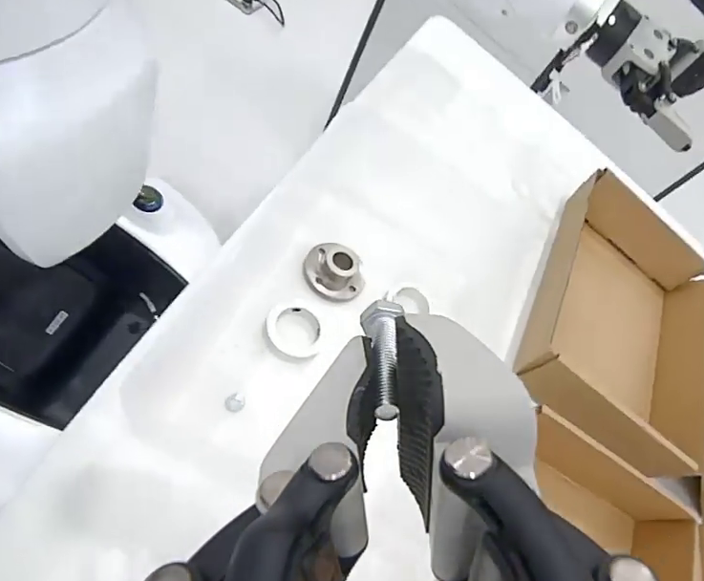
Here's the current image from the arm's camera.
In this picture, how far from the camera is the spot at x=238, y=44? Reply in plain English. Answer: Close to 166.9 cm.
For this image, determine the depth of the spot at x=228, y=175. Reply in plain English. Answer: Around 142.2 cm.
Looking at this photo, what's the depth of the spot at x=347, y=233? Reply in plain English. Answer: Its depth is about 45.3 cm.
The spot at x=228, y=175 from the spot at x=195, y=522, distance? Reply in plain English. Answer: Around 124.0 cm, point to point.
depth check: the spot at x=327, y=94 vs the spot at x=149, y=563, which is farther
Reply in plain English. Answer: I think the spot at x=327, y=94.
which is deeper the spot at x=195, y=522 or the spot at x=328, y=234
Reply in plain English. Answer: My answer is the spot at x=328, y=234.
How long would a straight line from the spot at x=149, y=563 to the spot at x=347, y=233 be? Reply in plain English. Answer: My estimate is 30.2 cm.
